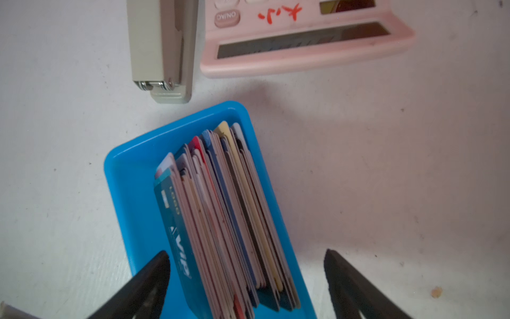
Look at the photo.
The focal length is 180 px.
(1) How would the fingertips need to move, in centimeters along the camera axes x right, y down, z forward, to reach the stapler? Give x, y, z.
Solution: -5.2, -11.7, 2.3
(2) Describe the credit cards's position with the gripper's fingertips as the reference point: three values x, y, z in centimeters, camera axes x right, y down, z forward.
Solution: -1.2, -1.9, 0.3
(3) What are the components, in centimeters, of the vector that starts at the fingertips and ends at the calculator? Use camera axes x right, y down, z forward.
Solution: 3.4, -10.5, 0.3
